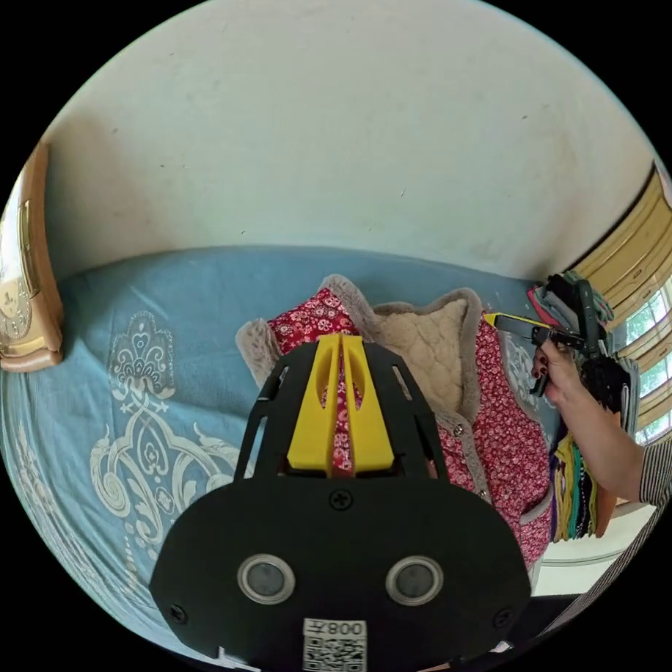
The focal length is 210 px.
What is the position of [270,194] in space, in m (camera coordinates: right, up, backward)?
(-0.129, 0.276, -0.338)

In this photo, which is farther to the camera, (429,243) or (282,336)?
(429,243)

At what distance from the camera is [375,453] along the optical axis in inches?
2.47

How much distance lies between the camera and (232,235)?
0.385 metres

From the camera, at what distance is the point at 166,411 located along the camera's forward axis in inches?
9.35

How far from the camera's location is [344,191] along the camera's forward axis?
370 millimetres

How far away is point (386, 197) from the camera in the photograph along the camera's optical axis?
0.401 metres

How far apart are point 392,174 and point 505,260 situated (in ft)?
2.463

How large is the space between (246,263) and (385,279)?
12.36 inches

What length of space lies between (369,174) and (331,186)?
83mm

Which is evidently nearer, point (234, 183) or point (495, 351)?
point (234, 183)

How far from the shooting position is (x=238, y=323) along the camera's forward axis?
1.088 ft

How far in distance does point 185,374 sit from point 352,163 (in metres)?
0.477

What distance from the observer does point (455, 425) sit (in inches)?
11.56

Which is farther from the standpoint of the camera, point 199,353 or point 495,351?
point 495,351

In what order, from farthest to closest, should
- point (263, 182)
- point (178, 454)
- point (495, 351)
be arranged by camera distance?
point (495, 351) > point (263, 182) > point (178, 454)

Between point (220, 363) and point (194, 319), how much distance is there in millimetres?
98

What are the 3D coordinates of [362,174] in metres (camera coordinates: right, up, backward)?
(0.052, 0.328, -0.341)

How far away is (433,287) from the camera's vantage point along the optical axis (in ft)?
1.720

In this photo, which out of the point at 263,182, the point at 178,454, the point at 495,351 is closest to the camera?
the point at 178,454

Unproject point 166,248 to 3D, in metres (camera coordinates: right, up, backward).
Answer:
(-0.377, 0.198, -0.344)

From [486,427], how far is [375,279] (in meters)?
0.421

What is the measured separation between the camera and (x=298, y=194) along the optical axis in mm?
353
